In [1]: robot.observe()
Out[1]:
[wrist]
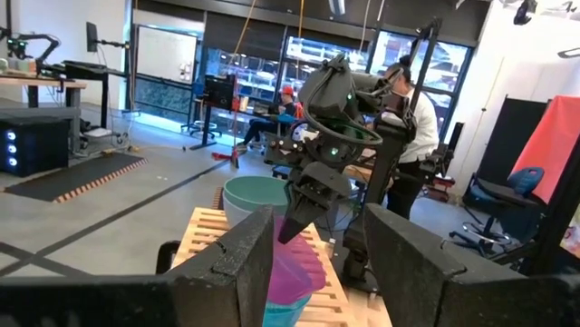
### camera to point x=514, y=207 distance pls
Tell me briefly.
3.15 metres or so.

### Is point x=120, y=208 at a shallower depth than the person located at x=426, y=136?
no

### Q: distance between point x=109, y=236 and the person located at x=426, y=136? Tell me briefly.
Just about 2.44 metres.

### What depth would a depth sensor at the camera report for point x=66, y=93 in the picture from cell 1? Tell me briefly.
Somewhere near 3.38 metres.

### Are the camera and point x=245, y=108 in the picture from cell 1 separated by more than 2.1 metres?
yes

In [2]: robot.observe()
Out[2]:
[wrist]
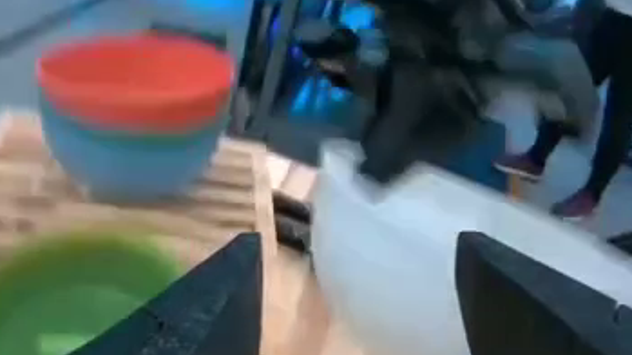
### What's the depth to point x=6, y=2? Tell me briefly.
Roughly 3.06 metres from the viewpoint.

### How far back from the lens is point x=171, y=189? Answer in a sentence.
I'd estimate 0.46 metres.

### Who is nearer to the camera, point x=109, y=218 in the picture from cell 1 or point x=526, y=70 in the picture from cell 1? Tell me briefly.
Point x=109, y=218 in the picture from cell 1, it seems.

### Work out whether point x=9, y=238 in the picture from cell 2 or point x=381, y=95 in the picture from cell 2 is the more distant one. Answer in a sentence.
Point x=9, y=238 in the picture from cell 2 is further away.

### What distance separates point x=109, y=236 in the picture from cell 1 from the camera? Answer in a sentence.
I'd say 2.14 metres.

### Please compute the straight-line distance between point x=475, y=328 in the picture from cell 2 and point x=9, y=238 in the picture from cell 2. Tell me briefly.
About 0.41 metres, straight-line.

